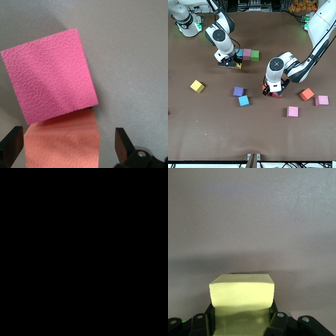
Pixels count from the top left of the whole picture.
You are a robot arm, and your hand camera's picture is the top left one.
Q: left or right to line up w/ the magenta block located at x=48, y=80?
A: Left, no doubt.
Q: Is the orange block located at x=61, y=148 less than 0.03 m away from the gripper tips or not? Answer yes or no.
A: no
